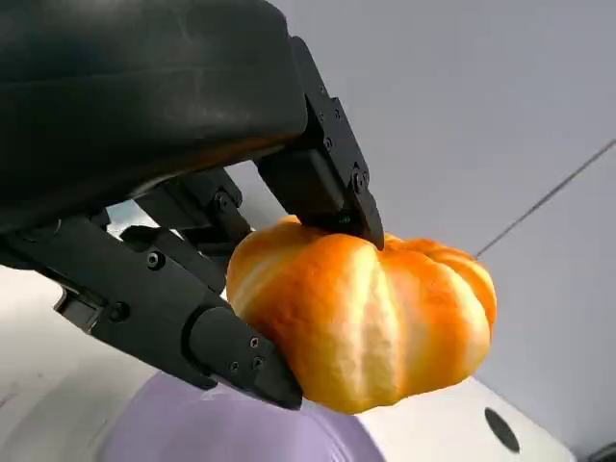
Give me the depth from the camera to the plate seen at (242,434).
Maybe 24.0 centimeters.
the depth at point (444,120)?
The depth is 38.4 centimeters.
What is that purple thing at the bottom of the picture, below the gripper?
It looks like a light purple plate.
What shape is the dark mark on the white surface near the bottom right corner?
It is an oval.
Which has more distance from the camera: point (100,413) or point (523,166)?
Point (523,166) is the farther one.
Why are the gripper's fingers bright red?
They aren't red; the gripper's fingers are black.
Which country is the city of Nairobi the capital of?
Kenya
